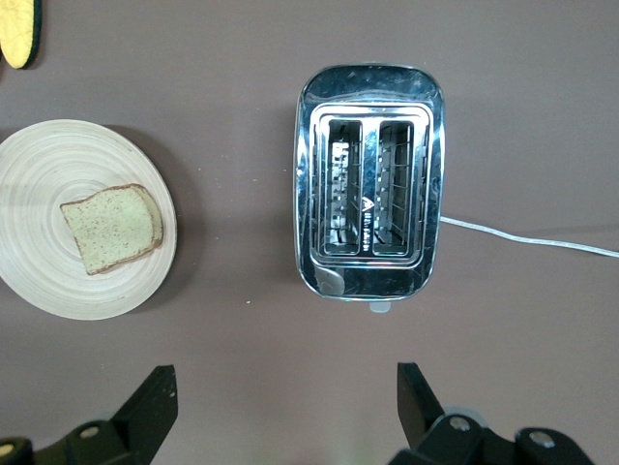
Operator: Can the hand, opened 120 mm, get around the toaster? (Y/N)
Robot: N.
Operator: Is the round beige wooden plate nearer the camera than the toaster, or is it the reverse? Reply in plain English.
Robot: Pretty sure it's the toaster.
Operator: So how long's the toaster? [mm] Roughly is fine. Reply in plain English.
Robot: It comes to about 243 mm.
